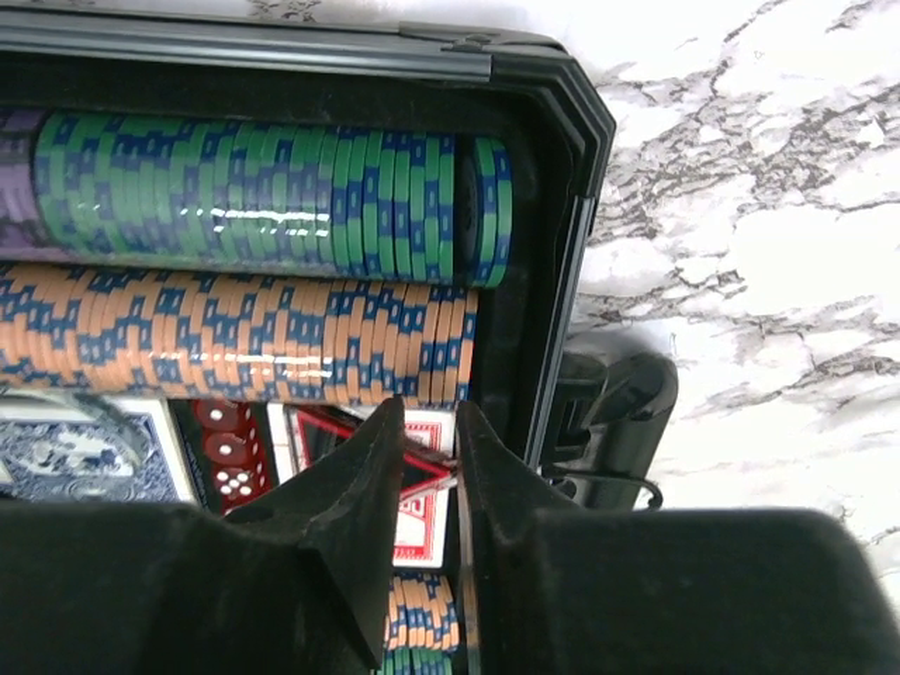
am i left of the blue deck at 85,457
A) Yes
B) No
B
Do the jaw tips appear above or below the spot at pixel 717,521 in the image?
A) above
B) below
A
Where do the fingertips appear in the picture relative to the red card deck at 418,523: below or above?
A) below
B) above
B
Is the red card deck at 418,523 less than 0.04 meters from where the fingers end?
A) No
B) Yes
A
